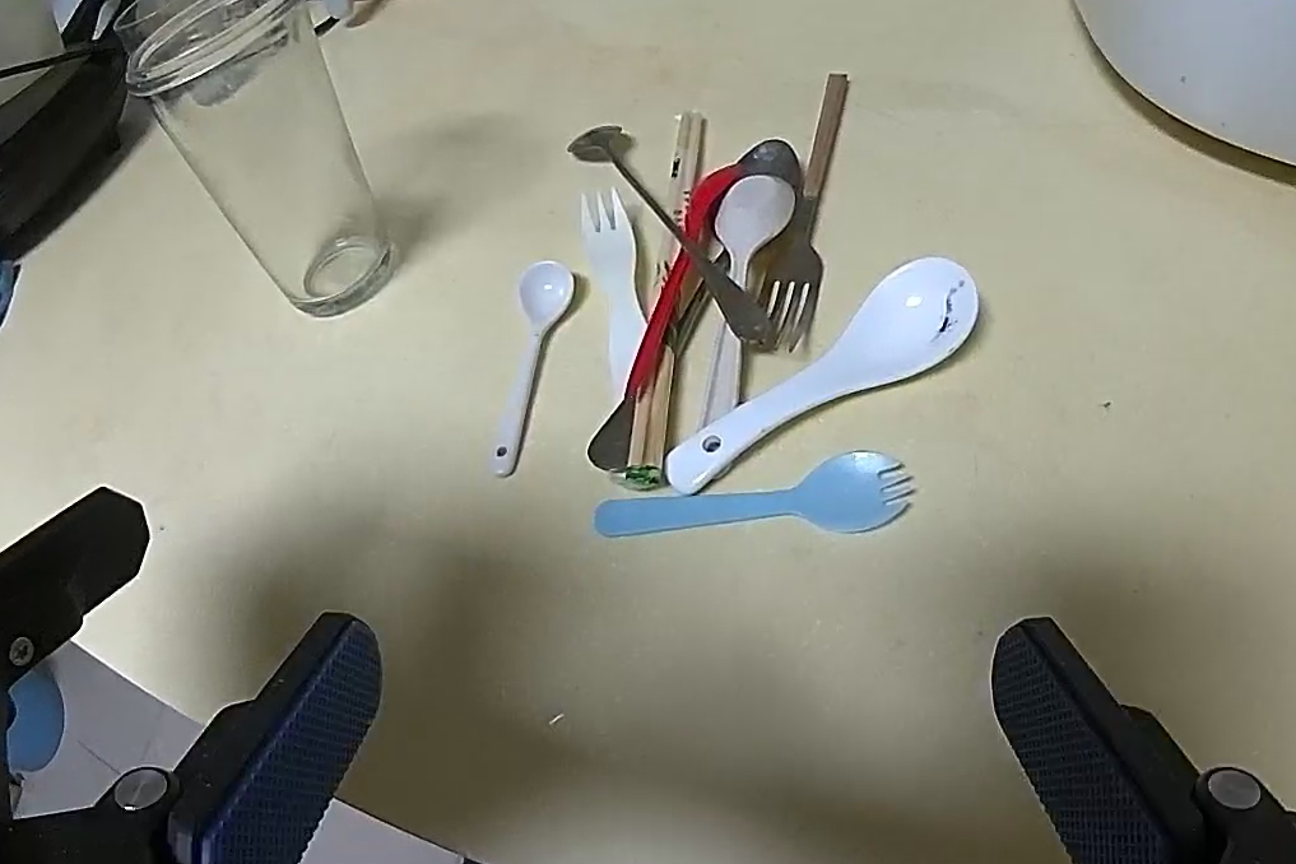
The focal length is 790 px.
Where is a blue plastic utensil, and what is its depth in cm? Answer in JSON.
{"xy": [858, 489], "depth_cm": 26.0}
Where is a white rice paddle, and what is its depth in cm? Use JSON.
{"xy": [915, 316], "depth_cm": 28.6}
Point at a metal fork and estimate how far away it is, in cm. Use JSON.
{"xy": [794, 270], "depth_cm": 32.2}
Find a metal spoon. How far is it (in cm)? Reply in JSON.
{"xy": [603, 144], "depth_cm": 39.6}
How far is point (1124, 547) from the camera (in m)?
0.233
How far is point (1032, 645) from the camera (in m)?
0.099
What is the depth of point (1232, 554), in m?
0.223
